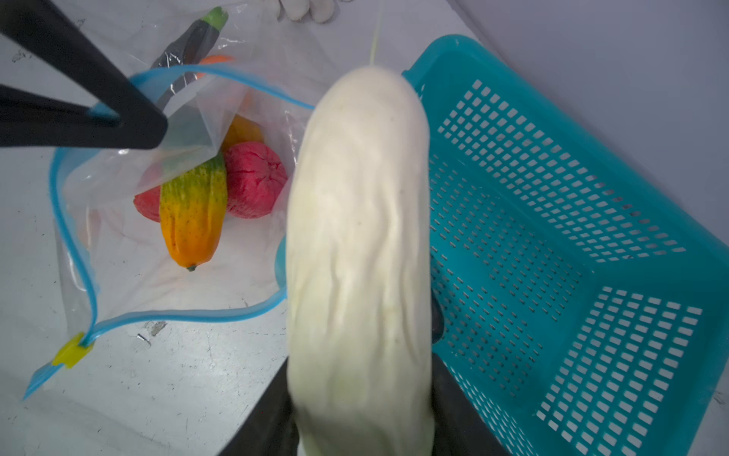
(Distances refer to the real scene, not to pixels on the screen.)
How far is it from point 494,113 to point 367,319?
0.861 ft

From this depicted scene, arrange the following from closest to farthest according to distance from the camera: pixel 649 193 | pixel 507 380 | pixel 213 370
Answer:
pixel 649 193, pixel 213 370, pixel 507 380

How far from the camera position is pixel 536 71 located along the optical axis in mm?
341

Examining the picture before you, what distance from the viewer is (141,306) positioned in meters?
0.28

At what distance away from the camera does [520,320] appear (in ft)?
1.01

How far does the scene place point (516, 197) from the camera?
0.31 m

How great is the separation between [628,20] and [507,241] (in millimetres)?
231

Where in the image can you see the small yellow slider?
(73,352)

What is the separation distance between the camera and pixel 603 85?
29.2 centimetres

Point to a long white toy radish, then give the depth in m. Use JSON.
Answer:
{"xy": [359, 236], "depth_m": 0.063}

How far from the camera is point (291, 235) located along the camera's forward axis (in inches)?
2.81

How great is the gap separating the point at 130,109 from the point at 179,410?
301mm

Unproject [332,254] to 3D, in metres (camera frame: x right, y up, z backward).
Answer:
(-0.007, -0.008, -0.064)

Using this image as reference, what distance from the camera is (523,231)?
1.057ft

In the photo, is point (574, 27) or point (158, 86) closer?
point (158, 86)

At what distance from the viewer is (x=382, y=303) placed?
64mm

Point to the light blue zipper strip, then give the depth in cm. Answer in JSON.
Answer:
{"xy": [177, 315], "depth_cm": 27.6}

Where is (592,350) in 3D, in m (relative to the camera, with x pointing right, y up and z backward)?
(0.256, -0.134, -0.281)

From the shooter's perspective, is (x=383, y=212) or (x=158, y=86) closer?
(x=383, y=212)

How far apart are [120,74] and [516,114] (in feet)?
0.93
